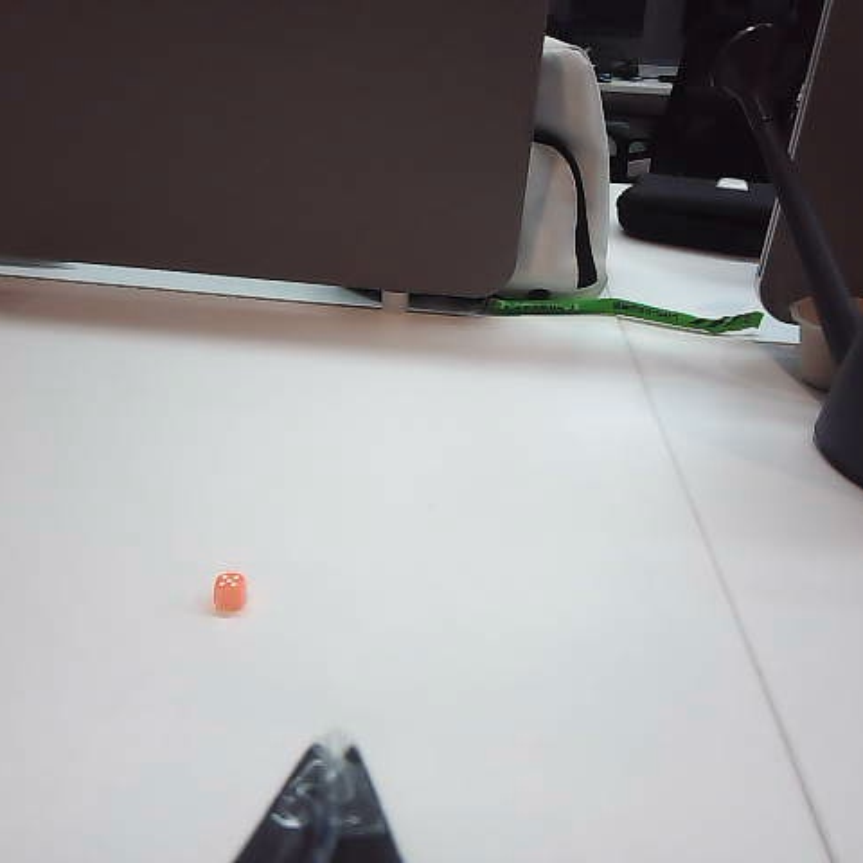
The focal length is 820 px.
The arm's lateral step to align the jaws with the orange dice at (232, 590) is 7.1 centimeters to the left.
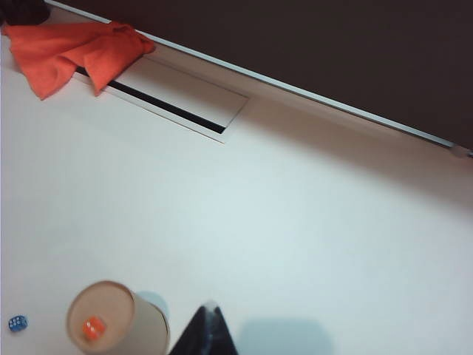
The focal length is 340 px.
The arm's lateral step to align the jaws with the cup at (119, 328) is 8.6 centimeters to the left.
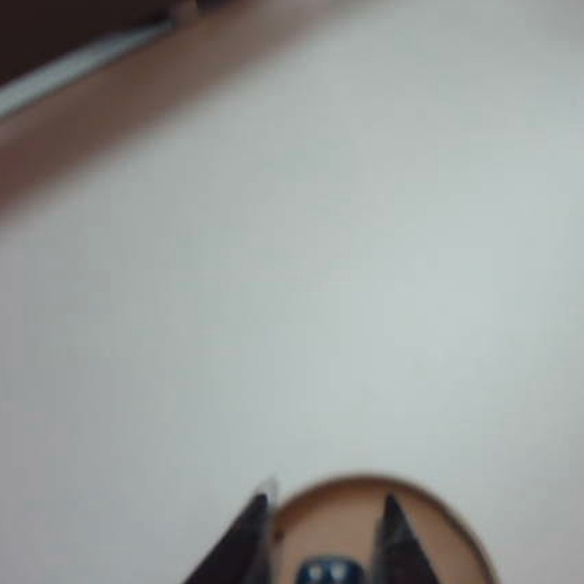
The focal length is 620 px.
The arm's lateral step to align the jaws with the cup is 2.1 centimeters to the right.
